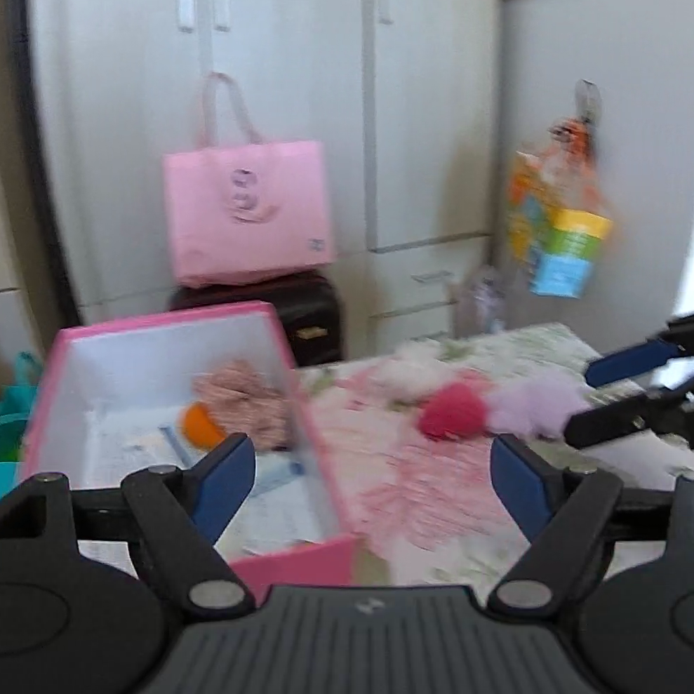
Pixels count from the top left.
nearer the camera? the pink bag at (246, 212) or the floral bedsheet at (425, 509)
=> the floral bedsheet
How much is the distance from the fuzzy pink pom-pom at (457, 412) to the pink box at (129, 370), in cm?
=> 31.7 cm
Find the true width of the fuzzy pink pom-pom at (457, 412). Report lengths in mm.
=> 61 mm
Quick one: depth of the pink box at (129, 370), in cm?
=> 47.4 cm
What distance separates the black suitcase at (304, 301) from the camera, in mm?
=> 1022 mm
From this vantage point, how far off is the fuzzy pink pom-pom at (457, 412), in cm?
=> 47.3 cm
